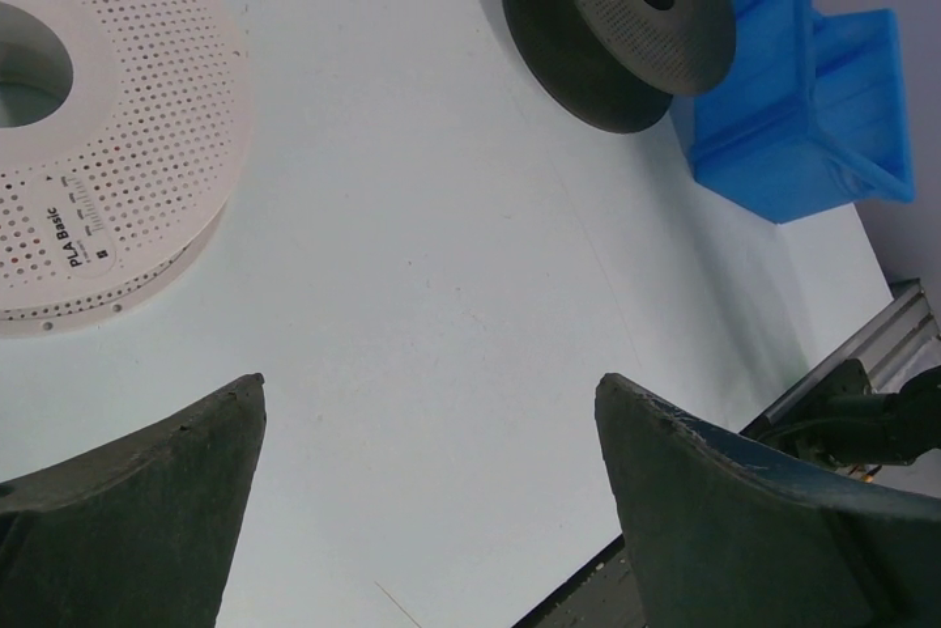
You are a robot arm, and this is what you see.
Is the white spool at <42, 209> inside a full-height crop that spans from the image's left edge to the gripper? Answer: Yes
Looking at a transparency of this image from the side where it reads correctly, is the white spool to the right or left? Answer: Left
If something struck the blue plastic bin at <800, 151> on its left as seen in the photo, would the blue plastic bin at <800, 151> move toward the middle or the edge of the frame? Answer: The edge
